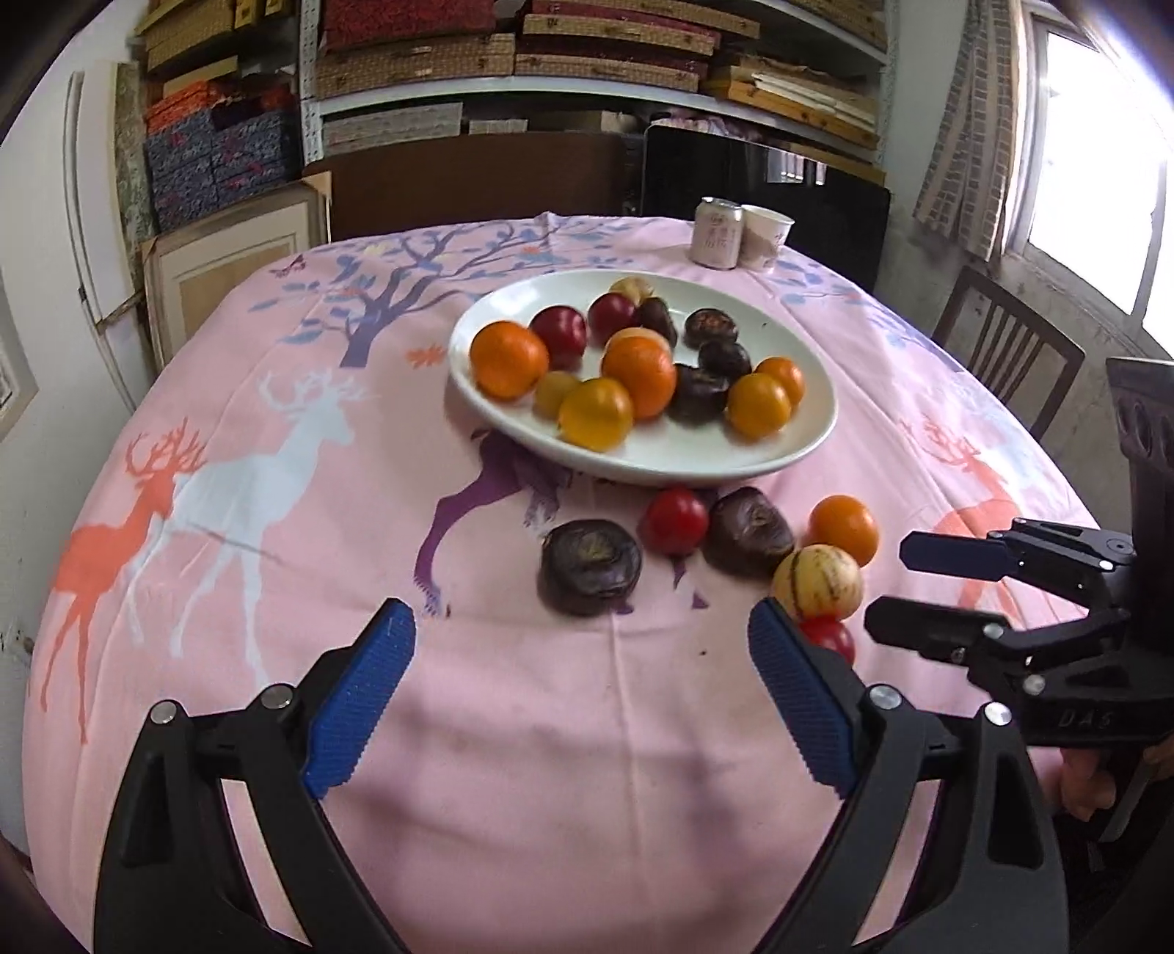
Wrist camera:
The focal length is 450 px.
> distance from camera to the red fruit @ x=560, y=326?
About 273 mm.
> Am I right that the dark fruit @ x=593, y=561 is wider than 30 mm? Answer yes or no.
Yes.
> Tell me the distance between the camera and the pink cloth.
About 129 mm.
